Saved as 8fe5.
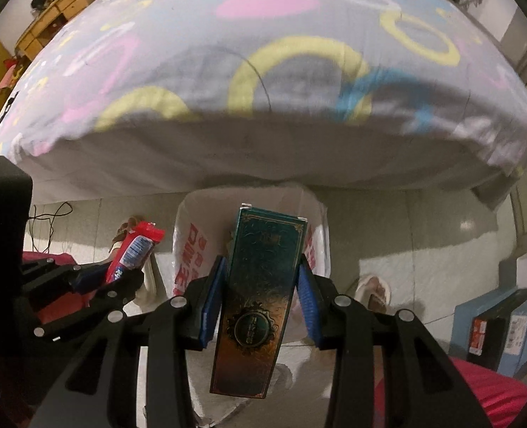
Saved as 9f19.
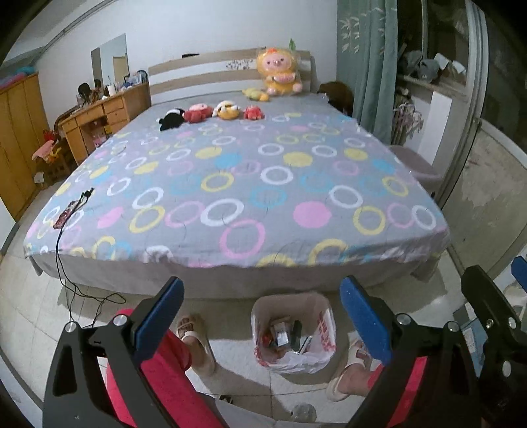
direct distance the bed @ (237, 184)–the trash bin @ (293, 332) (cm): 53.2
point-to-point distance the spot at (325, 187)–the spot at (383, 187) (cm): 21.5
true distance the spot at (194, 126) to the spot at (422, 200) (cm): 118.3
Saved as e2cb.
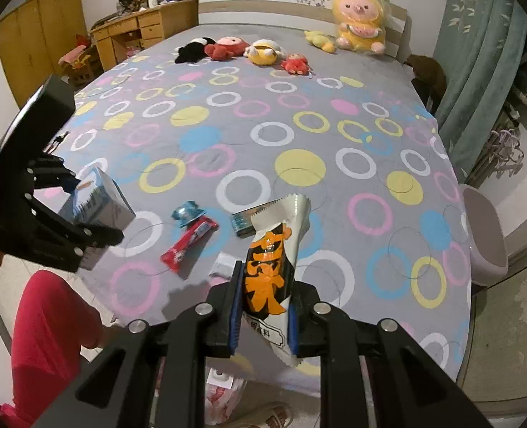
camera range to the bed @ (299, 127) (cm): 54.3
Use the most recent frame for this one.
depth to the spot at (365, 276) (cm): 33.9
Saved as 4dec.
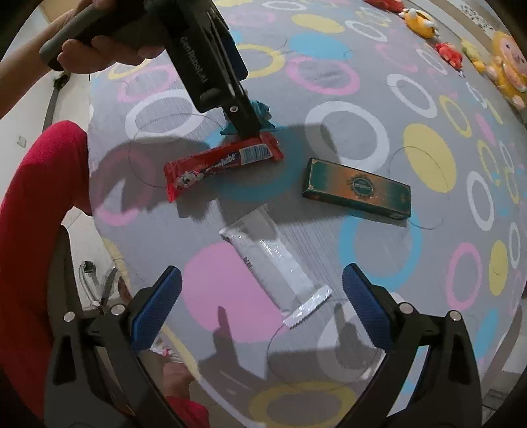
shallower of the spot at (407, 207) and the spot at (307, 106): spot at (407, 207)
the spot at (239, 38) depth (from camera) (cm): 25.6
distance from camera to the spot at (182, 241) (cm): 17.7
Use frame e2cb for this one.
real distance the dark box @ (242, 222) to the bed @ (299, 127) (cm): 32.4
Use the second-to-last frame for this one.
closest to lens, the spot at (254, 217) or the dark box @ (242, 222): spot at (254, 217)
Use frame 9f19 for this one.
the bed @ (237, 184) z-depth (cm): 59.4
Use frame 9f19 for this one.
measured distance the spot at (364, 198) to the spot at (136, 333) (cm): 60.5
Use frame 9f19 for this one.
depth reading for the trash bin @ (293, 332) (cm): 62.9
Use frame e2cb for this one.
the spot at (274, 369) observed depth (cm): 26.0
